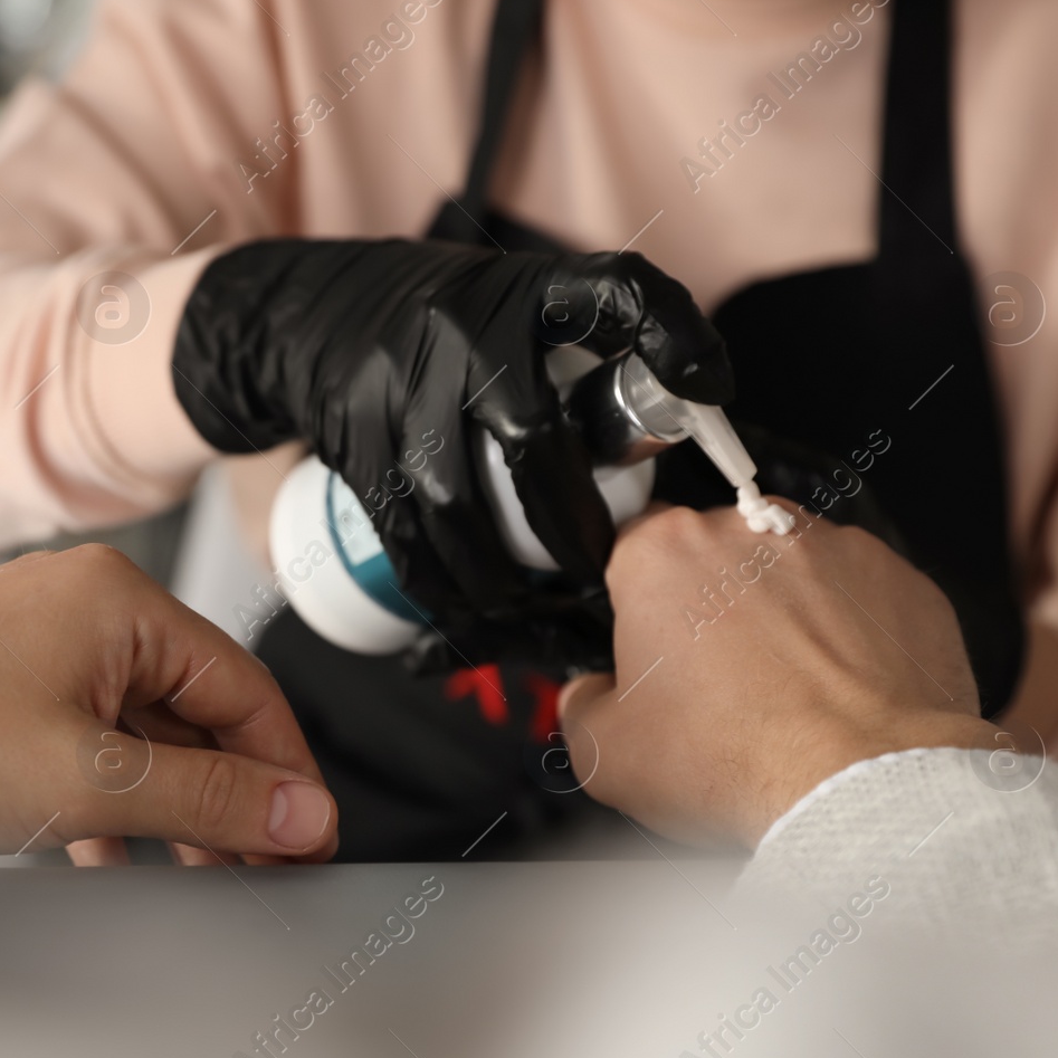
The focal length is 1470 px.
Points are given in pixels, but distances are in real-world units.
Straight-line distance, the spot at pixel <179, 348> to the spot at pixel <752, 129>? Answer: 0.256 m.
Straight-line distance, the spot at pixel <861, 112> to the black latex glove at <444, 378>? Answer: 0.274 m.
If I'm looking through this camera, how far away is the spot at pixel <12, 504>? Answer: 0.577 m.
